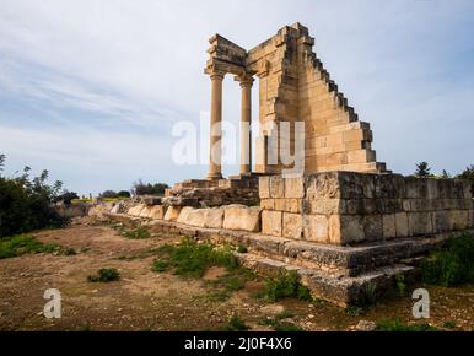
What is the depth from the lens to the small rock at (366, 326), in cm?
327.6
